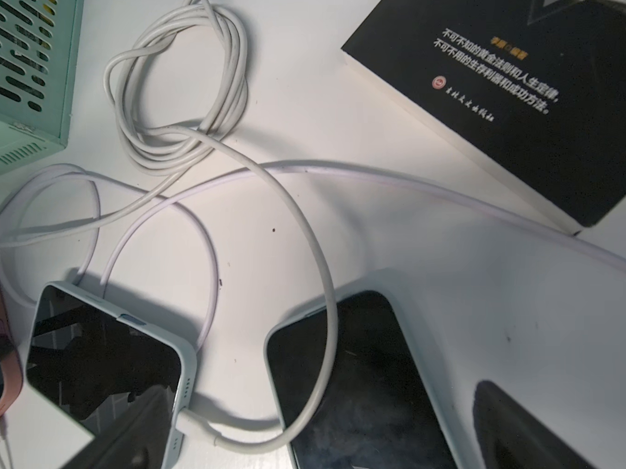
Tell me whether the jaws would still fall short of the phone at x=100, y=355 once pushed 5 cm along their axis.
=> yes
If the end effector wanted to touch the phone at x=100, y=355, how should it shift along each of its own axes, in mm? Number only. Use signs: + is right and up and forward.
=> [-139, -76, 79]
